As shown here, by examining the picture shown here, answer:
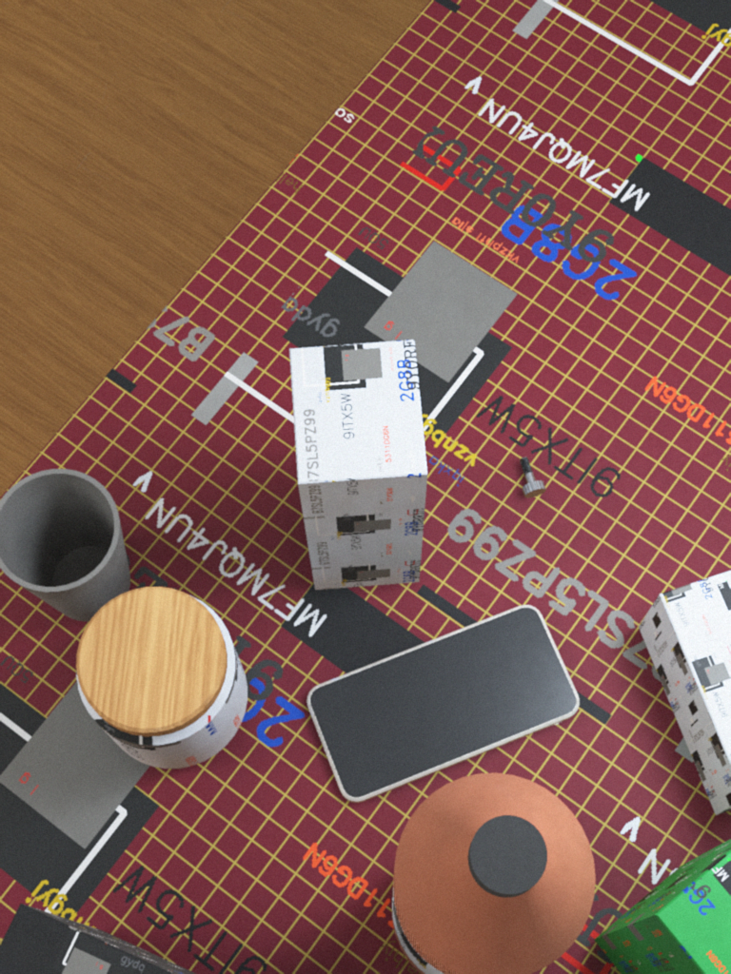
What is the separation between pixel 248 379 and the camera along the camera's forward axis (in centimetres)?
98.2

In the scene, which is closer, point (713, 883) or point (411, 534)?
point (713, 883)

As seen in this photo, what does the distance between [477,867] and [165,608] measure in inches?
12.00

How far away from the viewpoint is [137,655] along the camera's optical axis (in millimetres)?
811

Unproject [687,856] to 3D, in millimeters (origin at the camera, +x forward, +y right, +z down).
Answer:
(873, 191, 219)

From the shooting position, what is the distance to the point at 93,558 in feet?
3.073

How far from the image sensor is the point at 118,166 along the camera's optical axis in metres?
2.137

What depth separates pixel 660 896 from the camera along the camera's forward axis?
0.755 metres

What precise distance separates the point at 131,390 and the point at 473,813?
1.516 feet

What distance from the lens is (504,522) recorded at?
946mm

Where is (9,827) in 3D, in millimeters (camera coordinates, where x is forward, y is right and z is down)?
(884, -214, 204)

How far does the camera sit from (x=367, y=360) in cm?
77.1

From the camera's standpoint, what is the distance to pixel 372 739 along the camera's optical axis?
2.923 ft

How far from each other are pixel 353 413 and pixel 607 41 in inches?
18.08

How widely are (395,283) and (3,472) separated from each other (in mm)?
1101

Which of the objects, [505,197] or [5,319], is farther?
[5,319]

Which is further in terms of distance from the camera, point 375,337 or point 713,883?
point 375,337
